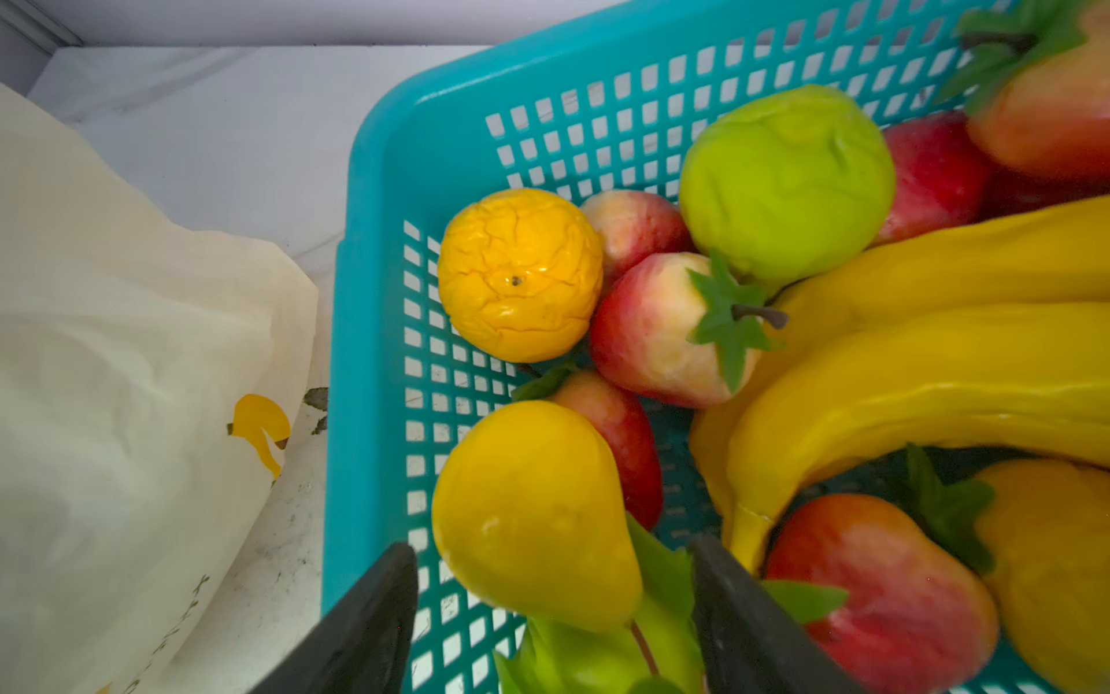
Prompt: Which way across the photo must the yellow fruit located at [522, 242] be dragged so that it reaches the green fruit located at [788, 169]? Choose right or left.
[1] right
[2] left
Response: 1

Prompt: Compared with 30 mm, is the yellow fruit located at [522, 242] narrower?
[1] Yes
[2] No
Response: 2

